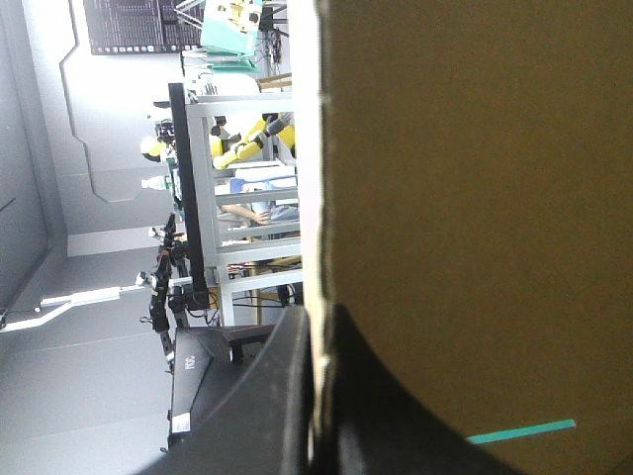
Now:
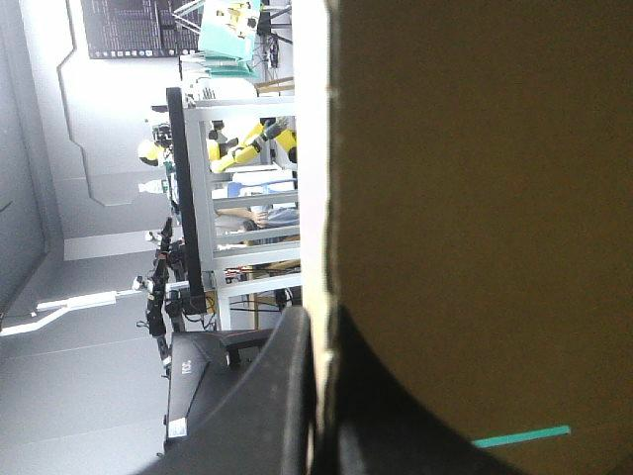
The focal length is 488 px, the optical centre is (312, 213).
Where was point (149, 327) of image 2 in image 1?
[153, 322]
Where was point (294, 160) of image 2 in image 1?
[295, 157]
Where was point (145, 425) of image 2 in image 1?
[149, 419]
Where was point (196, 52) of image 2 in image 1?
[198, 48]
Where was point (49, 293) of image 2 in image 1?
[53, 289]
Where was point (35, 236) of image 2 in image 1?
[38, 232]
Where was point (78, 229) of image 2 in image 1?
[81, 225]
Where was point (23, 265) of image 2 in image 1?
[27, 261]
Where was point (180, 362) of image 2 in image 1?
[183, 358]
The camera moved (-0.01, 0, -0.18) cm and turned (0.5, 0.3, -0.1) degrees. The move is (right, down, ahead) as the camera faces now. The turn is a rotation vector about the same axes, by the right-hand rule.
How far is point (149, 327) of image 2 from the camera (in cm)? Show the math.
In image 1: (153, 322)
Lens distortion: small
Without the rotation = (153, 322) rotated by (-0.5, -0.3, 0.1) degrees = (150, 326)
Parallax in x = 150 - 149 = 1 px, too small to triangulate
Depth by eye ≈ 193.6 cm
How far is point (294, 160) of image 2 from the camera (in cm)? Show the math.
In image 1: (295, 157)
Lens distortion: small
Without the rotation = (295, 157) rotated by (-0.5, -0.3, 0.1) degrees = (293, 161)
Parallax in x = 293 - 294 = -1 px, too small to triangulate
Depth by eye ≈ 323.0 cm
